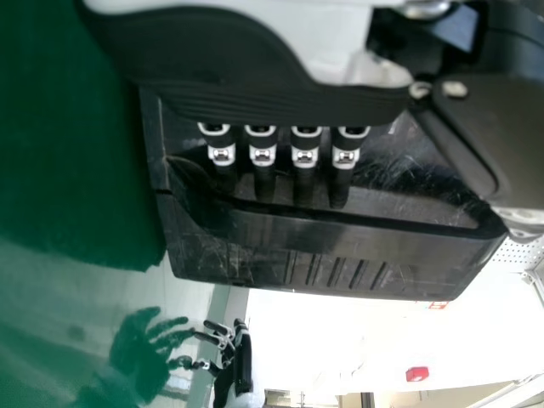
> Give the depth of the spot at pixel (219,274) relative to the camera.
0.237 m.
> For this image, determine the depth of the spot at pixel (274,280).
0.237 m.
> how much farther is the spot at pixel (342,279) compared to the spot at pixel (162,169)
0.058 m.
> What's the as-the-crow-flies distance from the spot at pixel (342,279) to the spot at pixel (164,158)?
0.147 m.
> What's the z-distance of the spot at pixel (164,158) from the camera?
0.166 m.
